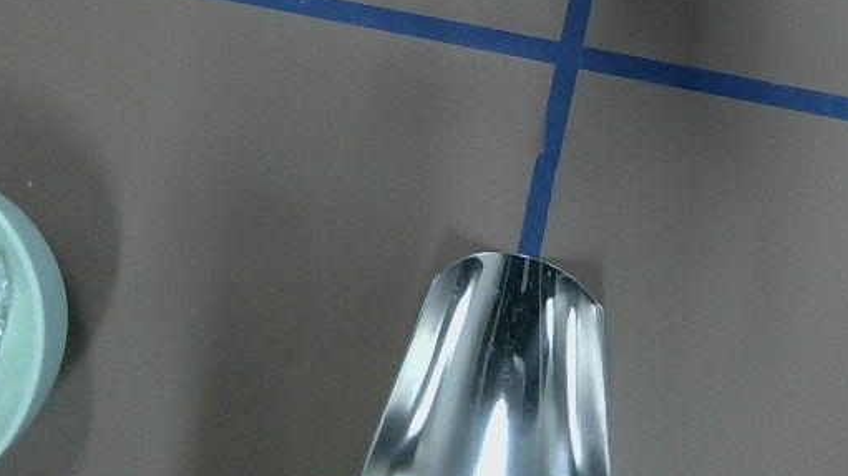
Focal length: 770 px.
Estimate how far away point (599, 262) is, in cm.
33.5
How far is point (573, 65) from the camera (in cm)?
33.7
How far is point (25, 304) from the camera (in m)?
0.332
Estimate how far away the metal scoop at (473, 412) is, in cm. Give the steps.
True size ≈ 9.0 cm
Edges: (384, 412), (604, 412)
Size in pixels = 604 - 384 = 220 px
Depth = focal length · true size / size in pixels = 770 · 9.0 / 220 = 31.5 cm
